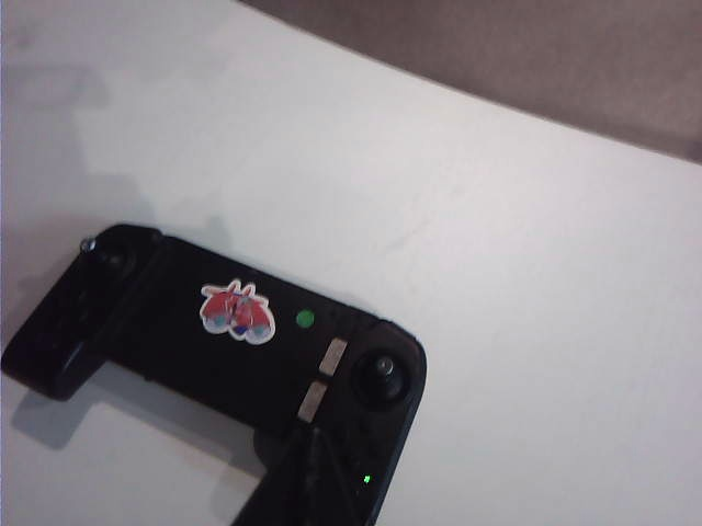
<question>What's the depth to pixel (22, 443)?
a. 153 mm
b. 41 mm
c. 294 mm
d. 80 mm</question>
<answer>c</answer>
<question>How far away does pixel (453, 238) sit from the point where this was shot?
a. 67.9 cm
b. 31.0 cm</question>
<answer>b</answer>
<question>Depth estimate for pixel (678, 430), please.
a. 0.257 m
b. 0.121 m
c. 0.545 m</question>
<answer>a</answer>
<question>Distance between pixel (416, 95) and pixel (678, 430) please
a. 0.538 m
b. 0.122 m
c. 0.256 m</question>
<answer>c</answer>
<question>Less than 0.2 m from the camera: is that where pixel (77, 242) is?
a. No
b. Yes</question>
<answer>a</answer>
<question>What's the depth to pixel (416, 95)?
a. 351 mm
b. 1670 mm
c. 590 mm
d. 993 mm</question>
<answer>a</answer>
